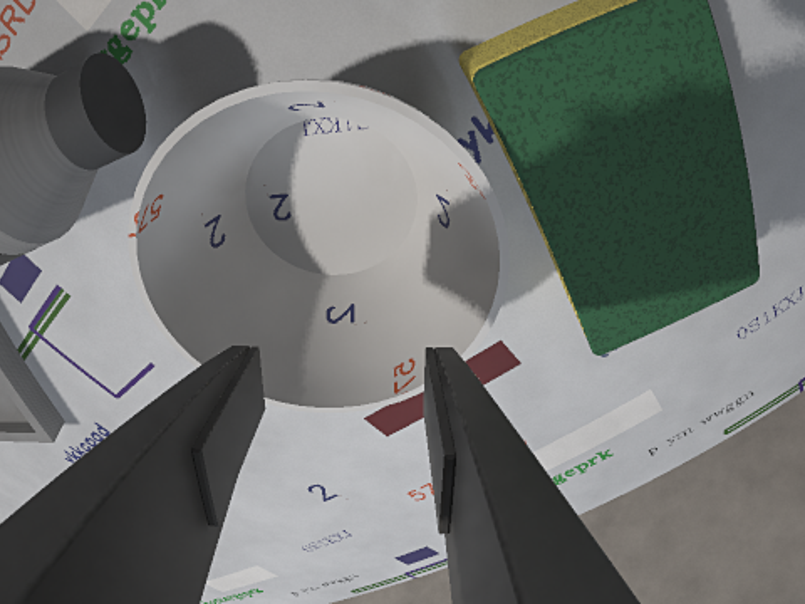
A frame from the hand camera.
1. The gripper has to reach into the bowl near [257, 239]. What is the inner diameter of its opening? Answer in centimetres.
9.4 cm
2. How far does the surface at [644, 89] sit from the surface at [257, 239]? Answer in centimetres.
12.9 cm
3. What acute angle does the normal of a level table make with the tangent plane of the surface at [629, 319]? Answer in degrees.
90 degrees
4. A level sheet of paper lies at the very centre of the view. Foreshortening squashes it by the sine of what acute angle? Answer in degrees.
54 degrees
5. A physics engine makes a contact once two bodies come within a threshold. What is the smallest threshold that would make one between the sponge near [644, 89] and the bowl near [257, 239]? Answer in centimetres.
1.0 cm
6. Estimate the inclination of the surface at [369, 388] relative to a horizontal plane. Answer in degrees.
79 degrees
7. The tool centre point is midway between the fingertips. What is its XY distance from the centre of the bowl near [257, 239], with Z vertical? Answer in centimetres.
1.6 cm
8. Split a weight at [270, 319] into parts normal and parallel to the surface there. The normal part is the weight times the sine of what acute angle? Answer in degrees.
25 degrees
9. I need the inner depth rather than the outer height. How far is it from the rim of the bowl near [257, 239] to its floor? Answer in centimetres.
4.6 cm
